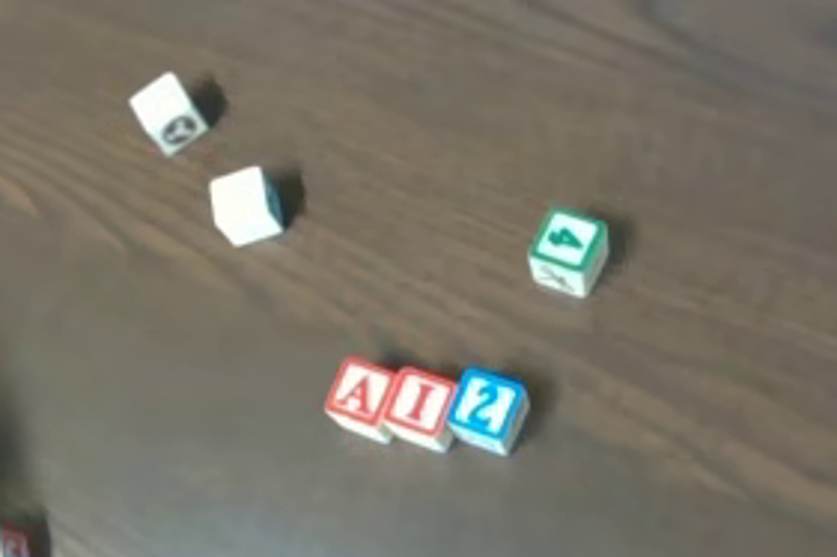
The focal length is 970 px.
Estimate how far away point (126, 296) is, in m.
0.58
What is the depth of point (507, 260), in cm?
51.0
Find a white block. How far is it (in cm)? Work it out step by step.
Location: (248, 212)
Endpoints: (233, 173), (256, 241)
Apparent size = √((256 − 233)² + (241 − 173)²) = 72 px
Real size ≈ 3.9 cm
Depth = focal length × real size / apparent size = 970 × 3.9 / 72 = 52.5 cm
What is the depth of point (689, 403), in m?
0.46
